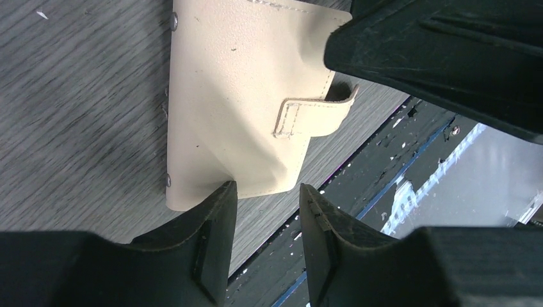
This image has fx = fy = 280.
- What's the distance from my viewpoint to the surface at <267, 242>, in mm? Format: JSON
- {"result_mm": 205}
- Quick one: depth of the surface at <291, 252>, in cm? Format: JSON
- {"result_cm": 22.2}
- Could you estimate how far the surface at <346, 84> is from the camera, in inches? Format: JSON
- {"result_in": 7.3}
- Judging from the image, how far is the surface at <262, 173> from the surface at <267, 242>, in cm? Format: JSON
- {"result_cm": 7.6}
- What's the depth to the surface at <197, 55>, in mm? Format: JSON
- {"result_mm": 108}
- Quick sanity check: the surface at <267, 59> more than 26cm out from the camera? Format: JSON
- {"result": false}
